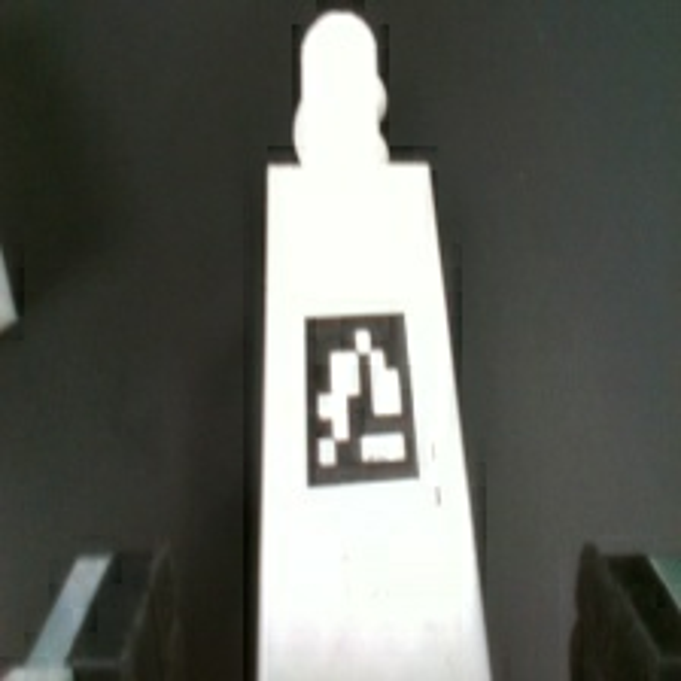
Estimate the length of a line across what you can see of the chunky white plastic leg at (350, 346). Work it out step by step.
Actual span: about 3.4 cm
Edges: (266, 346), (448, 346)
Span in pixels = 448 - 266 = 182 px
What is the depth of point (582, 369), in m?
0.130
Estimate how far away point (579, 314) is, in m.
0.136
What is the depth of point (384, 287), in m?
0.094
